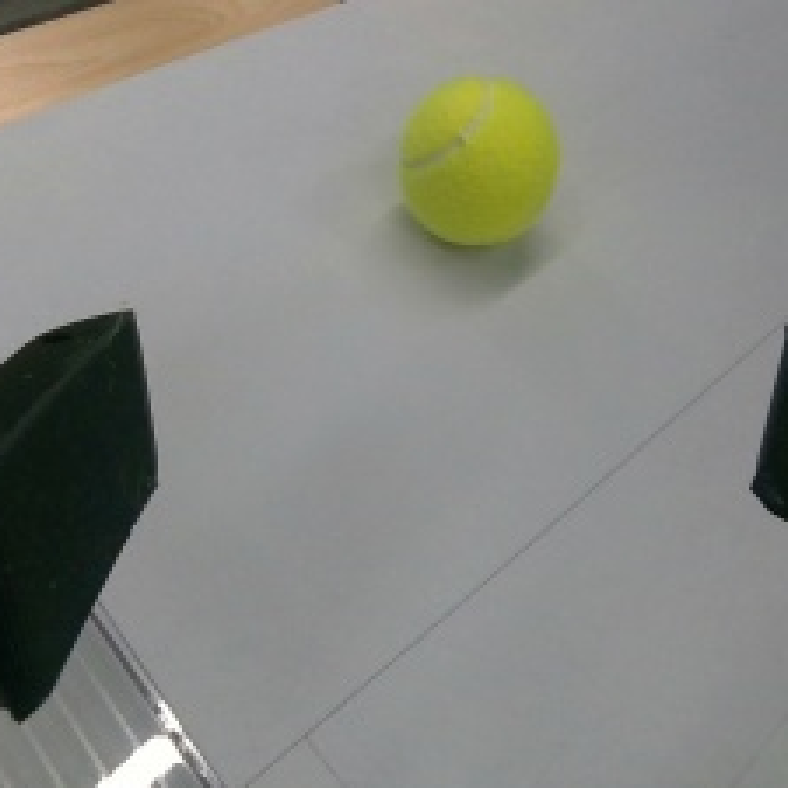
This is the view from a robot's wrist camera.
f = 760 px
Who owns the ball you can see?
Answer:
I can't tell from the photo who owns it.
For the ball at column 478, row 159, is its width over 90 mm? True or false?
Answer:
false
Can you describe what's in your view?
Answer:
A yellow-green tennis ball rests on a plain grey surface, with dark gripper fingers at the left and right edges and a clear, shiny ridged object at the lower left.
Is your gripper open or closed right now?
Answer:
It's open.
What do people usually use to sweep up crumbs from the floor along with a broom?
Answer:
A dustpan.
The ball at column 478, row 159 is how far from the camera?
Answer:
283 mm
